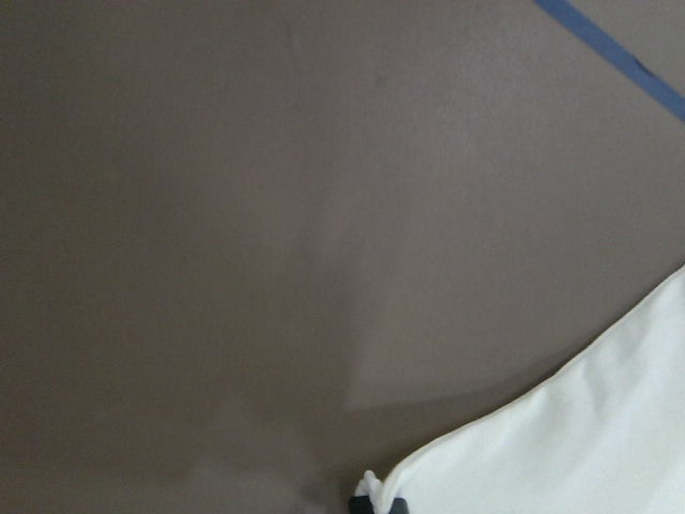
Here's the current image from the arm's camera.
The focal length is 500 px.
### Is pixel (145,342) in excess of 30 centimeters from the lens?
No

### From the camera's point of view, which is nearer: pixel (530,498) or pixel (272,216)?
Pixel (272,216), it seems.

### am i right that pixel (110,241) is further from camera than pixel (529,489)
No

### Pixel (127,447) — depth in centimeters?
Estimated at 15.3 centimeters.

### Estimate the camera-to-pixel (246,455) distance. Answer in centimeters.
It's roughly 16.3 centimeters from the lens.

